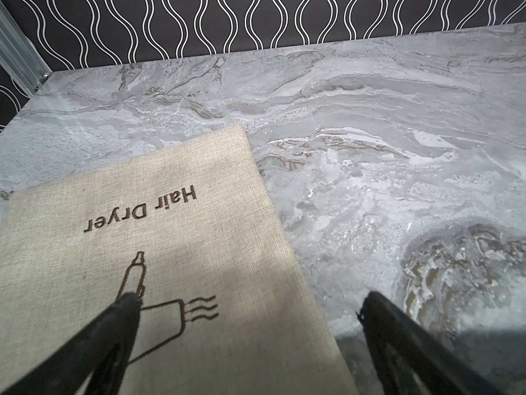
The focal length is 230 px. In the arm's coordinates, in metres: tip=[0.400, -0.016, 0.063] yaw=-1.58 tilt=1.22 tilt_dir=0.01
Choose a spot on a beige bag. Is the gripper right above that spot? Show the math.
Beige bag: at (162, 226)
Going straight down, the gripper lands at: (258, 336)
Gap right in the image ~ -0.075 m
Gap up in the image ~ 0.069 m
Image right, in the arm's axes = (cos(yaw), sin(yaw)) = (cos(-1.58), sin(-1.58)) = (-0.009, -1.000)
Image up, in the arm's axes = (-sin(yaw), cos(yaw)) = (1.000, -0.009)
Move = gap right * image right + gap up * image up = -0.075 * (-0.009, -1.000) + 0.069 * (1.000, -0.009) = (0.070, 0.074) m
New position = tip + move = (0.400, -0.016) + (0.070, 0.074) = (0.470, 0.058) m
Distance to move = sqrt(0.070**2 + 0.074**2) = 0.102 m
Lined up (within 0.02 m)? 0.102 >= 0.02, so no
